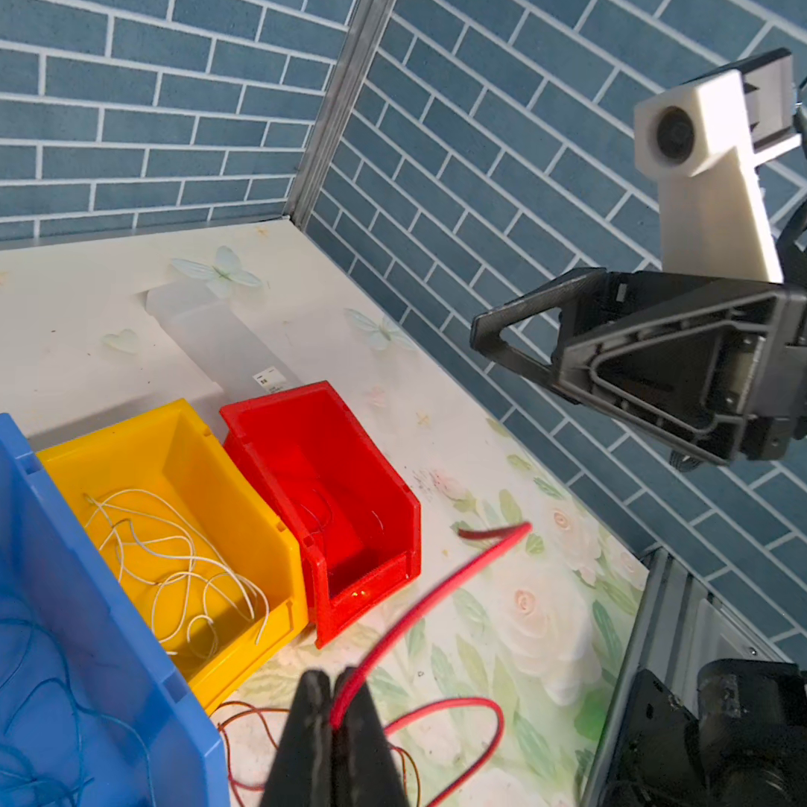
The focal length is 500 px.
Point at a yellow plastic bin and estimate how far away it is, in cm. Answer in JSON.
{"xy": [162, 454], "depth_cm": 39.7}
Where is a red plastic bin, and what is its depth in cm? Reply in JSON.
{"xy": [301, 448], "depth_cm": 49.2}
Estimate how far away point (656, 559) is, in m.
0.64
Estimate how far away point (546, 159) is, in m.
0.60
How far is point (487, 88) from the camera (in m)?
0.62
